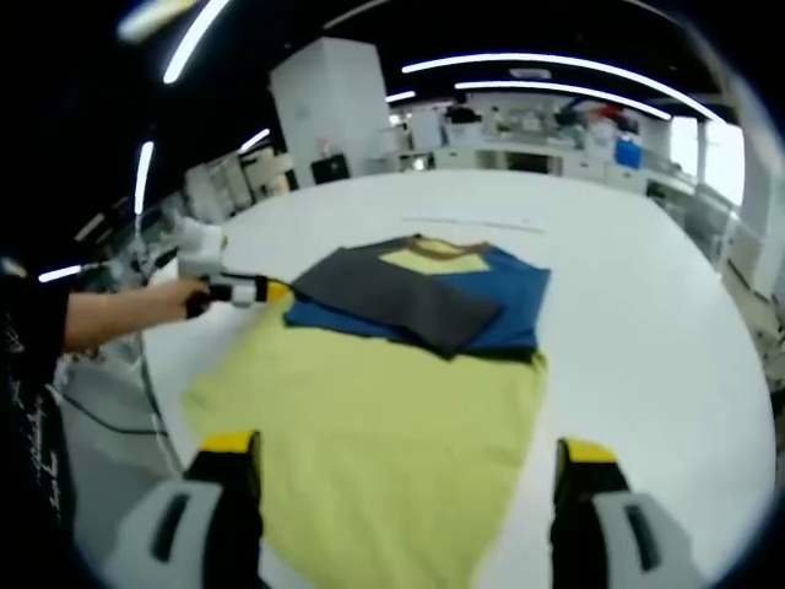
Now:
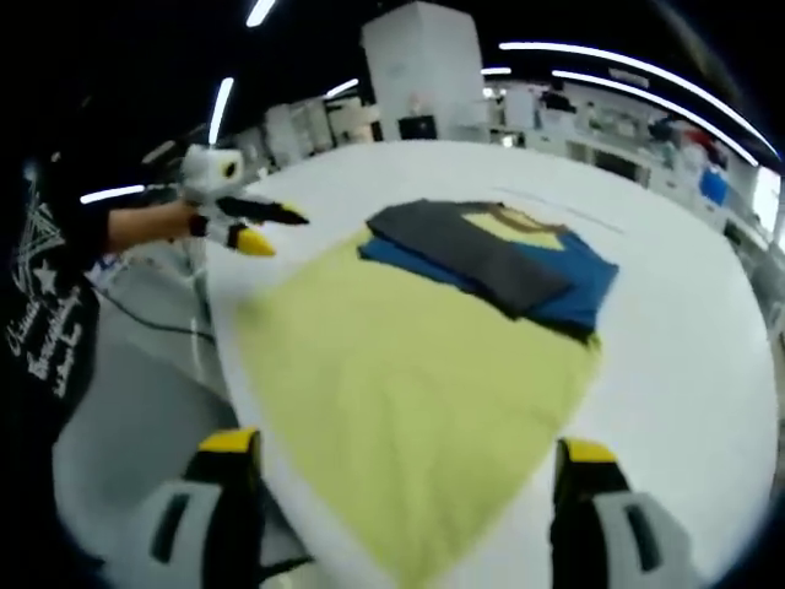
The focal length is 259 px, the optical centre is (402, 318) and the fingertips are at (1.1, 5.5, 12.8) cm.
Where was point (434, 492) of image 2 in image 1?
[411, 552]
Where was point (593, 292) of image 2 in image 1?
[527, 307]
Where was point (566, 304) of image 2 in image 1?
[500, 330]
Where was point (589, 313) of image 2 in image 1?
[527, 333]
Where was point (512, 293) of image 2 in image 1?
[441, 333]
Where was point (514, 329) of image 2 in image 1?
[452, 369]
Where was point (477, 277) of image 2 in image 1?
[403, 325]
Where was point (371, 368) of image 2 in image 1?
[318, 443]
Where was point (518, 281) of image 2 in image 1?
[445, 318]
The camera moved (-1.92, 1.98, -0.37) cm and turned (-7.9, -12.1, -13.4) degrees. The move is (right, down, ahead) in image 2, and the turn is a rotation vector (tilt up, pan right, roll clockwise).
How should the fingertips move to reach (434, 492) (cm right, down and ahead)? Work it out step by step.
In image 1: (411, 552)
Lens distortion: too large to triangulate
Depth by eye: about 13.1 cm
Right of the camera: about 1.9 cm
Down from the camera: about 10.7 cm
From the fingertips = (right, down, depth) - fingertips = (1.9, 10.7, 13.1) - (1.1, 5.5, 12.8) = (0.8, 5.2, 0.3) cm
Between the fingers? no
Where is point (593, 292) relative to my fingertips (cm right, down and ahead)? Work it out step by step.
In image 1: (527, 307)
Lens distortion: too large to triangulate
Depth by eye: about 21.1 cm
Right of the camera: about 19.4 cm
Down from the camera: about -2.6 cm
From the fingertips = (right, down, depth) - fingertips = (19.4, -2.6, 21.1) - (1.1, 5.5, 12.8) = (18.3, -8.1, 8.3) cm
Between the fingers? no
